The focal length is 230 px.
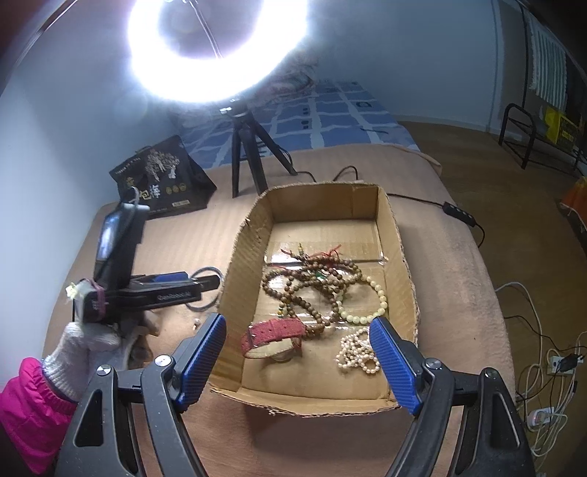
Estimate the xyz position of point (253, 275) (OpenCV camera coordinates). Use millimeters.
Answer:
(-51, 25, 272)

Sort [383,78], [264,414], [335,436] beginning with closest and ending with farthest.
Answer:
[335,436], [264,414], [383,78]

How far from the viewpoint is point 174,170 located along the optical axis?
0.38 m

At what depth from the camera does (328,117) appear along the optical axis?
65.0cm

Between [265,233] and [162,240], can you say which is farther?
[162,240]

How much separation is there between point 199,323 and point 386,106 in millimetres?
1685

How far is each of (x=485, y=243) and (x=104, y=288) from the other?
99.1cm

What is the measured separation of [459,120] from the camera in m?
1.17

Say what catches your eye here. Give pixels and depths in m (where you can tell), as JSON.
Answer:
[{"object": "pearl strand", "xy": [357, 352]}, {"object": "cardboard box", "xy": [394, 236], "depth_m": 0.226}, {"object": "ring light", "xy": [217, 48]}, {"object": "cream bead bracelet", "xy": [374, 300]}, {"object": "red watch strap", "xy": [273, 332], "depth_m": 0.180}]

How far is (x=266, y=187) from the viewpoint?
348mm

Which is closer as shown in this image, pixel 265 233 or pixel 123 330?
pixel 123 330

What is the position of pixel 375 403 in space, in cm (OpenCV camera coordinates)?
(7.2, 13.4, 16.2)

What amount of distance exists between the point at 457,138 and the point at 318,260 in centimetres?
157.4

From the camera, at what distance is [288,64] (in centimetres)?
72.1

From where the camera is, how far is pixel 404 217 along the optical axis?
314mm

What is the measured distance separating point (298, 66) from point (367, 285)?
3.214 ft

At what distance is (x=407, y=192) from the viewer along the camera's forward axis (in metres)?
0.35

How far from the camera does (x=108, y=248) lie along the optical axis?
15.1 cm
